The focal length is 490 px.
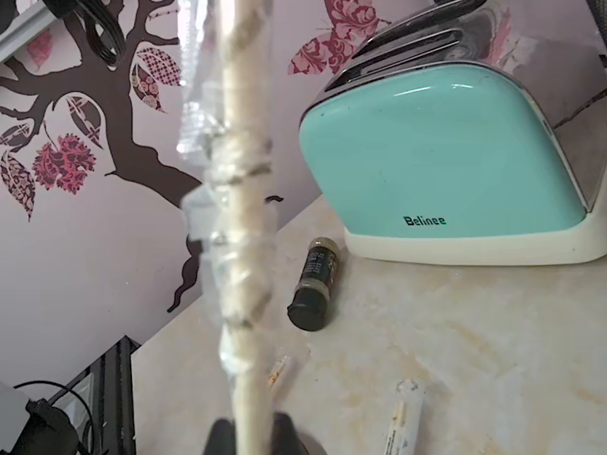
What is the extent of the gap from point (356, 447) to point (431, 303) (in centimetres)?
14.7

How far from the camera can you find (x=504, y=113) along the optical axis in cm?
37.8

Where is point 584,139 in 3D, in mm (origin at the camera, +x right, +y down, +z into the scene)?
(231, -71, 427)

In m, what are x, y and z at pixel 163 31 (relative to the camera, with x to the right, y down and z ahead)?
(-0.206, -0.268, 0.673)

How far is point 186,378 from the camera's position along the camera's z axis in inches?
24.79

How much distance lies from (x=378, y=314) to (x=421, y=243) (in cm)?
8.3

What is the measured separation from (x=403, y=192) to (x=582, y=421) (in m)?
0.21

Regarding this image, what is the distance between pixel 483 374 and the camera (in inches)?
16.64

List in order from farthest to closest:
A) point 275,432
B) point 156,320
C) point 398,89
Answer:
point 156,320
point 398,89
point 275,432

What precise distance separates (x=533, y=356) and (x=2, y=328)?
70.5 centimetres

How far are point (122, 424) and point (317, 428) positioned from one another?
30.1 cm

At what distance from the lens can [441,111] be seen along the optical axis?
401 millimetres

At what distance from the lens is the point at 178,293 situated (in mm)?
810

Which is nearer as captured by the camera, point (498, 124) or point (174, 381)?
point (498, 124)

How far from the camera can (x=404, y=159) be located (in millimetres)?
457

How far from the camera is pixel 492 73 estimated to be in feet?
1.22

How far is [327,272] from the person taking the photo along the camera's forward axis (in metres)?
0.59

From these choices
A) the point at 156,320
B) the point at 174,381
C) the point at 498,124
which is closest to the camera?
the point at 498,124

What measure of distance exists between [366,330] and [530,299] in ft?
0.51

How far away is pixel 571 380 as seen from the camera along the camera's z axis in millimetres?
384

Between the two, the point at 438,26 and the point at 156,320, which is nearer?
the point at 438,26

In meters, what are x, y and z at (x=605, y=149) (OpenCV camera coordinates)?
(0.255, -0.065, 0.443)

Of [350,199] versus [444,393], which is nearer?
[444,393]
